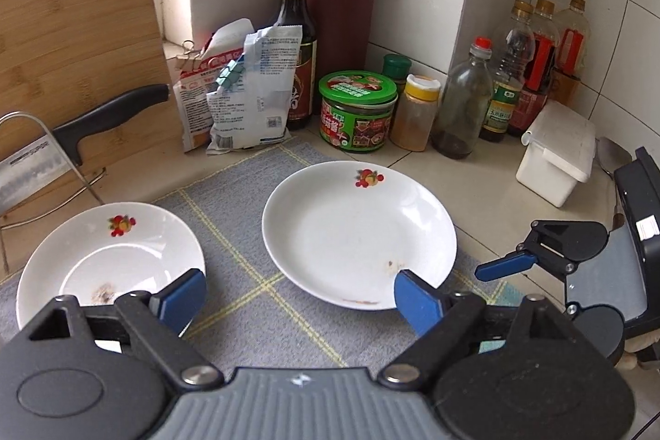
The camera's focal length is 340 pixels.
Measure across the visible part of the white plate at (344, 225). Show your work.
True size: about 17.7 cm
Edges: (264, 210), (454, 261)
Apparent size = sqrt((454 - 264)^2 + (261 - 210)^2) = 197 px
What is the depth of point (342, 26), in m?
0.433
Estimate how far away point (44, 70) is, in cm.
25.2
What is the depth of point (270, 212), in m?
0.312
